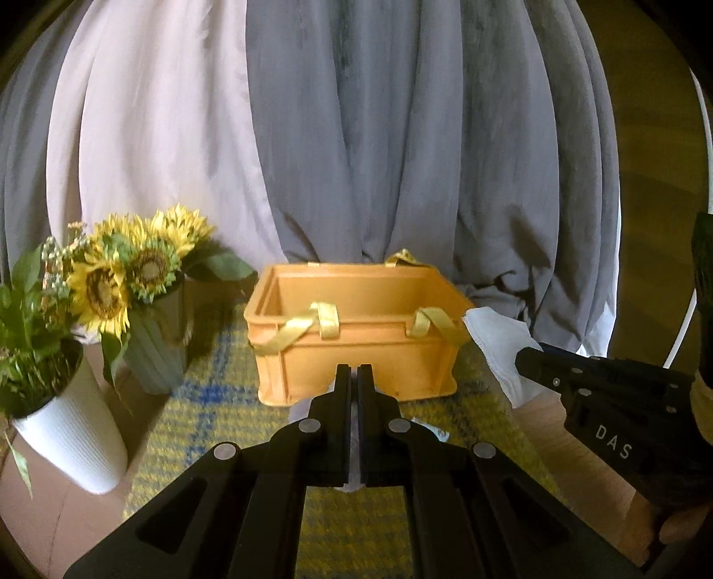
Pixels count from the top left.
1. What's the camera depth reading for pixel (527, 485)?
0.046 meters
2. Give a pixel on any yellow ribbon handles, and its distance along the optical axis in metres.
(308, 325), 0.283 meters
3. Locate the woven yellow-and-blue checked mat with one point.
(214, 414)
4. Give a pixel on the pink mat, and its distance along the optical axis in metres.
I'd need a view that shows the pink mat, and this one doesn't.
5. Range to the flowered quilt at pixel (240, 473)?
I can't spot any flowered quilt.
